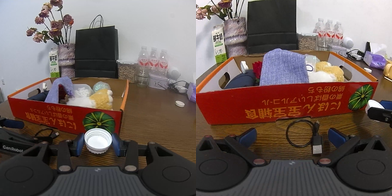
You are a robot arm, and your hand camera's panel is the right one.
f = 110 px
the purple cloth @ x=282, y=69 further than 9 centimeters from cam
Yes.
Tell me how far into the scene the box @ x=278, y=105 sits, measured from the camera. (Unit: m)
Roughly 0.156 meters.
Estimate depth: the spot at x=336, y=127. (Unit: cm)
Roughly 17.1 centimeters.
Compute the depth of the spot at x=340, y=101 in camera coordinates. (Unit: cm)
Roughly 17.2 centimeters.
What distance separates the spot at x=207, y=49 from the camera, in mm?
Roughly 542 millimeters.
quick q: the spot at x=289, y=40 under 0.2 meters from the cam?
No.
